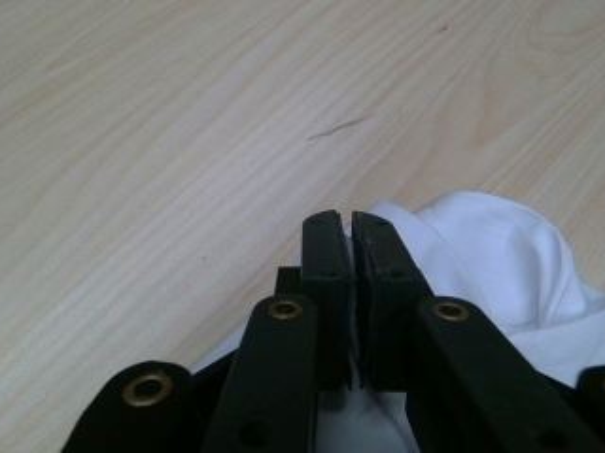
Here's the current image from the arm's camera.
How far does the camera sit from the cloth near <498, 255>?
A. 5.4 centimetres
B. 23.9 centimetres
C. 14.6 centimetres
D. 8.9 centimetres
C. 14.6 centimetres
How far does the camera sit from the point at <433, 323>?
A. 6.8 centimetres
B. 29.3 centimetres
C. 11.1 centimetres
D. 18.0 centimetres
A. 6.8 centimetres
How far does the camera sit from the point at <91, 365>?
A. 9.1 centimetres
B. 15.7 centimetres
B. 15.7 centimetres
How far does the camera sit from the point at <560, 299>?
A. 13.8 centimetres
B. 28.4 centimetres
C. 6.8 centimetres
A. 13.8 centimetres
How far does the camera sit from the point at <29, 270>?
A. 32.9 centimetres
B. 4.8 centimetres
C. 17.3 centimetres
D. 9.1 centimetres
C. 17.3 centimetres
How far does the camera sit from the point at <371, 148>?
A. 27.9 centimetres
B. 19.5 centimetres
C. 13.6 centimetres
B. 19.5 centimetres
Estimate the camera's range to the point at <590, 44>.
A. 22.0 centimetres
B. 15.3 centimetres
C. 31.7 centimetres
A. 22.0 centimetres
